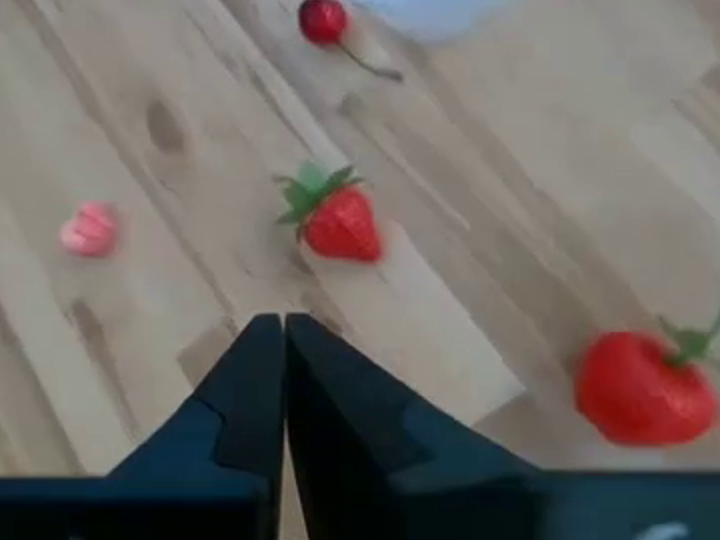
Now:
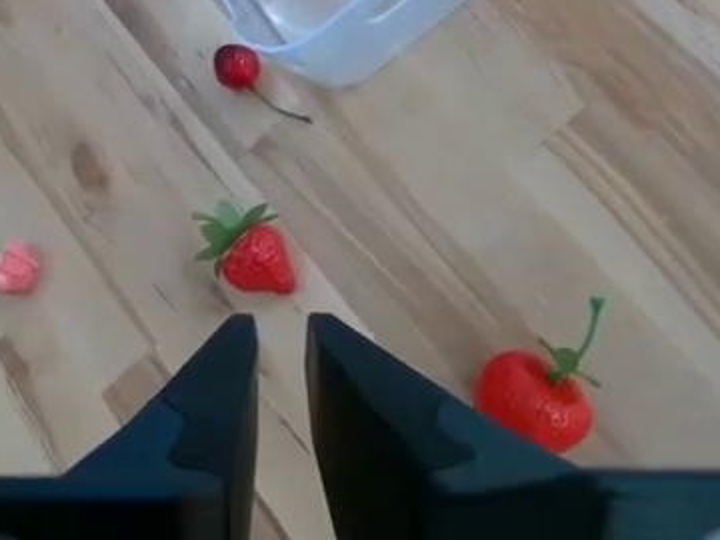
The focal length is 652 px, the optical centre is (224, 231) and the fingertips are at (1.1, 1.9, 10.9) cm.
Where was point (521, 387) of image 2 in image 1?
[632, 370]
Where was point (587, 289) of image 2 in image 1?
[719, 265]
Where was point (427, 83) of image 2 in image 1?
[534, 34]
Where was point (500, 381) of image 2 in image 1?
[608, 364]
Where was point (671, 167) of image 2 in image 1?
out of view
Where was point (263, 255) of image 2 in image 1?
[347, 219]
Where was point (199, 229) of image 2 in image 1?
[280, 191]
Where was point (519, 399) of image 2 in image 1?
[630, 384]
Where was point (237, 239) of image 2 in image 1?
[320, 202]
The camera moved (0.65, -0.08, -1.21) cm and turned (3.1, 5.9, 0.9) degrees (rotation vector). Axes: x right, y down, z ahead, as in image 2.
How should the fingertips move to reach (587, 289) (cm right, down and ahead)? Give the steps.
Match in image 1: (719, 265)
Lens distortion: small, but the shift is too small to rely on once the turn is undone
Depth by eye ≈ 25.8 cm
Right of the camera = (x - centre x) * depth / focal length = (587 - 224) * 25.8 / 652 = 14.4 cm
Down from the camera = (y - centre y) * depth / focal length = (289 - 231) * 25.8 / 652 = 2.3 cm
Offset = (right, down, depth) - fingertips = (14.4, 2.3, 25.8) - (1.1, 1.9, 10.9) = (13.3, 0.4, 14.9) cm
Is that point where the fingertips would close? no
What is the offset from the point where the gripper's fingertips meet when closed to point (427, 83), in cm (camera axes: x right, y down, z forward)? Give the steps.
Match in image 1: (534, 34)
Lens distortion: small, but the shift is too small to rely on once the turn is undone
Depth by eye ≈ 28.9 cm
Right of the camera = (x - centre x) * depth / focal length = (427 - 224) * 28.9 / 652 = 9.0 cm
Down from the camera = (y - centre y) * depth / focal length = (83 - 231) * 28.9 / 652 = -6.6 cm
Offset = (right, down, depth) - fingertips = (9.0, -6.6, 28.9) - (1.1, 1.9, 10.9) = (7.9, -8.5, 18.0) cm
Is that point where the fingertips would close? no
